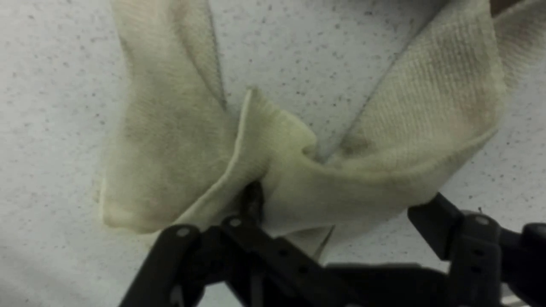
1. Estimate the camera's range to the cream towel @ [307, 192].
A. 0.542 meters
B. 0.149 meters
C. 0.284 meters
B. 0.149 meters
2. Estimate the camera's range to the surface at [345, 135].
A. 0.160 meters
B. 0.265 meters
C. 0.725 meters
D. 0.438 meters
A. 0.160 meters
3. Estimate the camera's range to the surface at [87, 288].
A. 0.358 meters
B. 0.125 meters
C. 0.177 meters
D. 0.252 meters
D. 0.252 meters
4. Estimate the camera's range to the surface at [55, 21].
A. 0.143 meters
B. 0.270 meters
A. 0.143 meters
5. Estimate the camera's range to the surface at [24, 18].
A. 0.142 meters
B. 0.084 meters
A. 0.142 meters
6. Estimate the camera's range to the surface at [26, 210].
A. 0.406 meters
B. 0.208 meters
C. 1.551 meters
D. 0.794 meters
B. 0.208 meters
